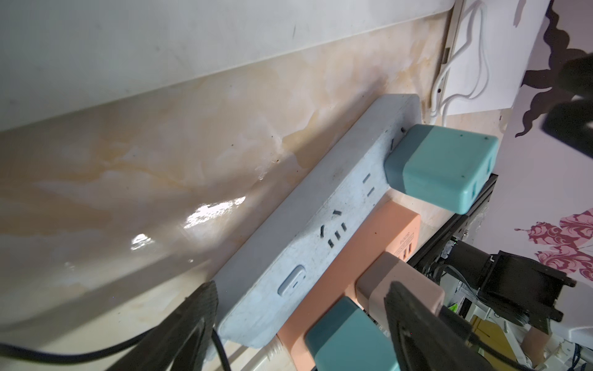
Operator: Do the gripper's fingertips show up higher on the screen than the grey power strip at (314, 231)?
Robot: No.
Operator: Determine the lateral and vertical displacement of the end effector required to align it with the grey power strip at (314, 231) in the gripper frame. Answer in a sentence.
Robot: Translate 0.8 centimetres right and 1.3 centimetres up.
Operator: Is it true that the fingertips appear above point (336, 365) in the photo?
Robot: Yes.
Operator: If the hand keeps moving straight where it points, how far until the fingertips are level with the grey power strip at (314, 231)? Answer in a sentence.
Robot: That'd be 2.7 centimetres.
